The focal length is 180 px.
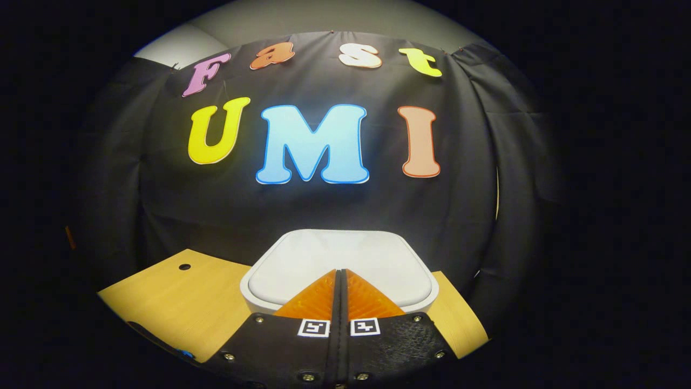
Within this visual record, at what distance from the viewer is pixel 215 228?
0.51m

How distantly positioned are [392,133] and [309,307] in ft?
1.89

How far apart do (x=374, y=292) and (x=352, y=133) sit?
49.9 cm

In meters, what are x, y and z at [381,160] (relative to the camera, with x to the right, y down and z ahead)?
(0.126, -0.138, 0.531)

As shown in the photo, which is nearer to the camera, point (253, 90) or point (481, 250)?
point (253, 90)

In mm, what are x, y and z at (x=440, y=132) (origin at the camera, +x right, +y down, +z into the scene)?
(381, -289, 542)

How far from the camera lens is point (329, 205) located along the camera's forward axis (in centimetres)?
53.1

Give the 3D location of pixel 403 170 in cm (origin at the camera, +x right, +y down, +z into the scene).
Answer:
(20.6, -10.5, 54.5)

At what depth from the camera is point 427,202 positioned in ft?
1.87

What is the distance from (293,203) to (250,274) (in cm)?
37.8

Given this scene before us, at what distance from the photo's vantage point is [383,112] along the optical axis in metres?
0.51

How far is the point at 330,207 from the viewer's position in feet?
1.75

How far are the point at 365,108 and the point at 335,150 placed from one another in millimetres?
207

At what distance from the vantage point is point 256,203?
51.2 cm

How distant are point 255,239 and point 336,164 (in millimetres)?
400

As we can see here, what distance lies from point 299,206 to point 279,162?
166mm

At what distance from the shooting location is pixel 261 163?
0.50 m

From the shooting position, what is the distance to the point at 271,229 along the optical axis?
0.53 m

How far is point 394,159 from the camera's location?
0.54m
